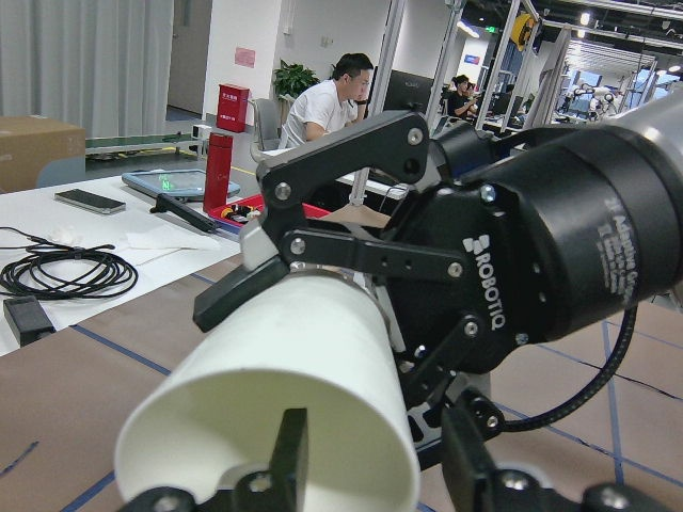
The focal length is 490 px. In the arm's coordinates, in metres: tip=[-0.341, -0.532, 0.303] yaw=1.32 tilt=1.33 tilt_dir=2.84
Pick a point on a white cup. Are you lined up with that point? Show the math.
White cup: at (306, 344)
Spot straight below the gripper: (382, 435)
Error right in the image ≈ -0.030 m
Error up in the image ≈ -0.016 m, ignoring height (the point only appears above the landing spot because of the viewpoint)
Image right, in the arm's axes = (cos(yaw), sin(yaw)) = (cos(1.32), sin(1.32)) = (0.248, 0.969)
Image up, in the arm's axes = (-sin(yaw), cos(yaw)) = (-0.969, 0.248)
Move = error right × image right + error up × image up = -0.030 × (0.248, 0.969) + (-0.016) × (-0.969, 0.248) = (0.008, -0.033) m
Target = tip + move = (-0.341, -0.532) + (0.008, -0.033) = (-0.333, -0.565) m
Length of the move = √(0.008² + (-0.033)²) = 0.034 m
Lined up (within 0.02 m)? 0.034 ≥ 0.02, so no
